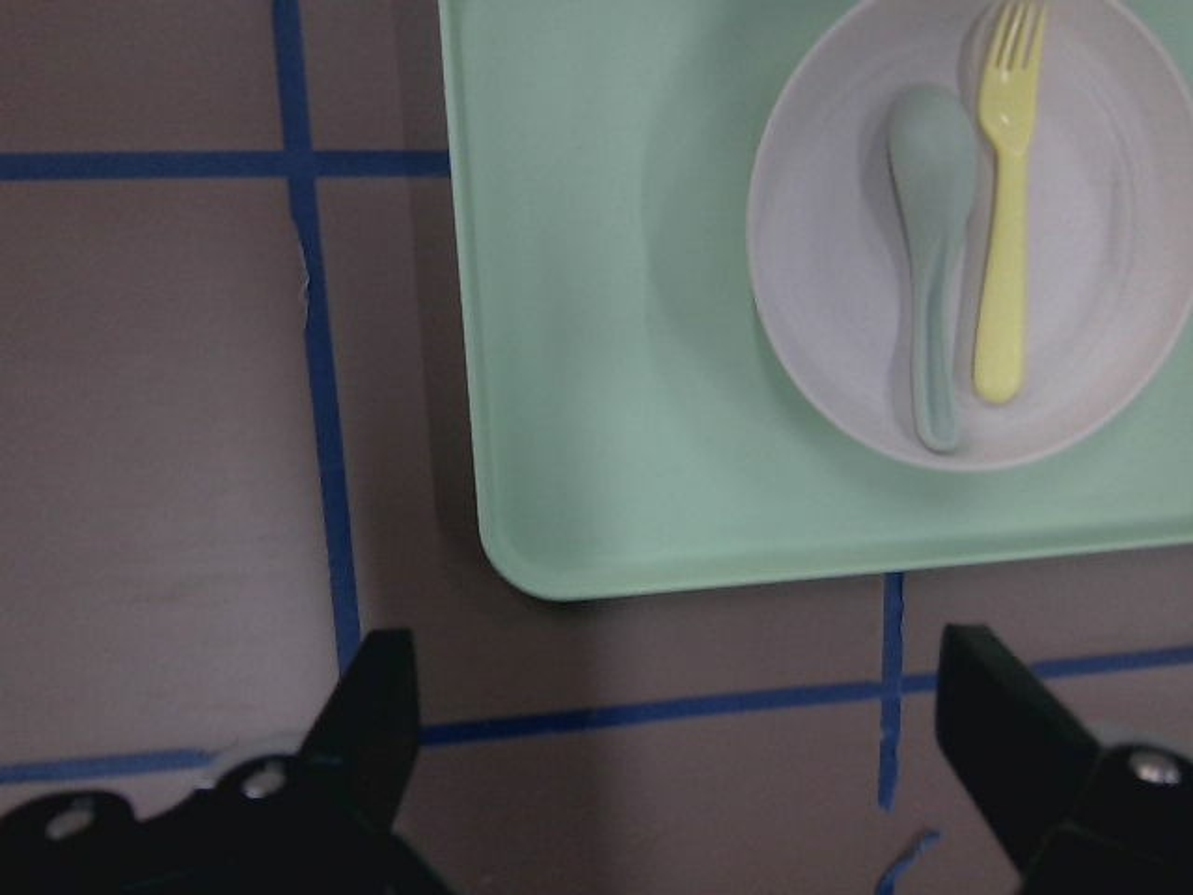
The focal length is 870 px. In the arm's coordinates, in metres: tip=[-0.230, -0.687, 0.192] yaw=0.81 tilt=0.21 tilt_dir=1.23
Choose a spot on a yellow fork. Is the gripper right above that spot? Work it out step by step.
Yellow fork: pixel (1009, 92)
Spot straight below the gripper: (554, 481)
Gap right in the image ≈ 0.186 m
Gap up in the image ≈ 0.154 m
Image right, in the arm's axes = (cos(yaw), sin(yaw)) = (cos(0.81), sin(0.81)) = (0.689, 0.724)
Image up, in the arm's axes = (-sin(yaw), cos(yaw)) = (-0.724, 0.689)
Move = gap right × image right + gap up × image up = 0.186 × (0.689, 0.724) + 0.154 × (-0.724, 0.689) = (0.017, 0.241) m
Goal = tip + move = (-0.230, -0.687) + (0.017, 0.241) = (-0.213, -0.446) m
Length of the move = √(0.017² + 0.241²) = 0.242 m
Lined up (within 0.02 m)? 0.242 ≥ 0.02, so no
